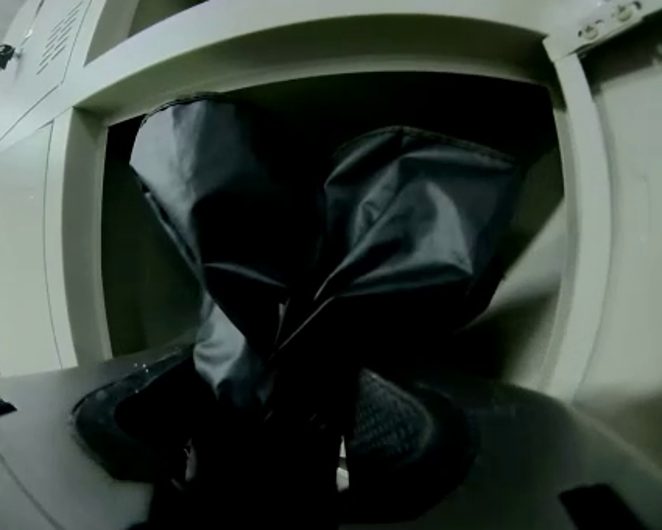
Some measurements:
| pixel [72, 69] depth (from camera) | 0.062 meters |
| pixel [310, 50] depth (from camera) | 0.072 meters |
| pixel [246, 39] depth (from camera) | 0.063 meters |
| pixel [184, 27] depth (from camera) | 0.059 meters |
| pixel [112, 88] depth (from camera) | 0.067 meters |
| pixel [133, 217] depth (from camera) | 0.123 meters |
